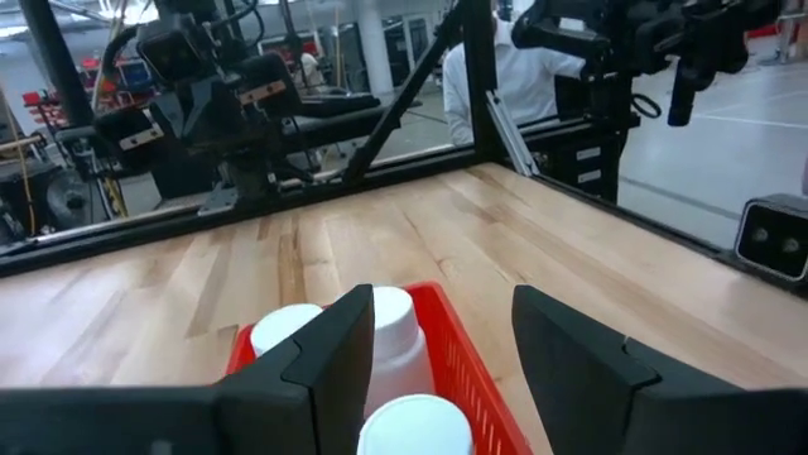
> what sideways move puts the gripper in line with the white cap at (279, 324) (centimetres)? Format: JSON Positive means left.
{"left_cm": 7.1}
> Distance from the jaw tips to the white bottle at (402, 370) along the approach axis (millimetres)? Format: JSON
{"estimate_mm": 69}
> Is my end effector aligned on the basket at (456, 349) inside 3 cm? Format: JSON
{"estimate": false}
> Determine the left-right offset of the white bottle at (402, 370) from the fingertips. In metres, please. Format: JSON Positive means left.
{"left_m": 0.013}
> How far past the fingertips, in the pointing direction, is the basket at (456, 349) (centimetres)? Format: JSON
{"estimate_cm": 7.1}
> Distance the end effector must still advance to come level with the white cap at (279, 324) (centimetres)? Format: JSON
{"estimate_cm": 6.9}
